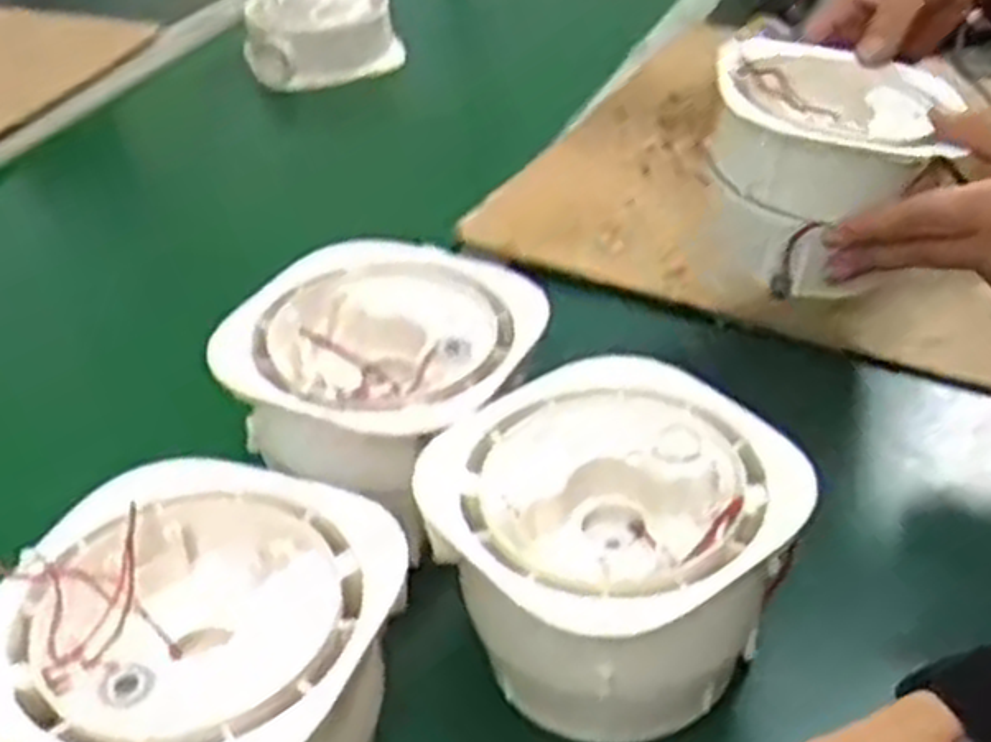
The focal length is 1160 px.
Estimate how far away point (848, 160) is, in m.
0.609
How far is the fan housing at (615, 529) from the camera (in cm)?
49.2
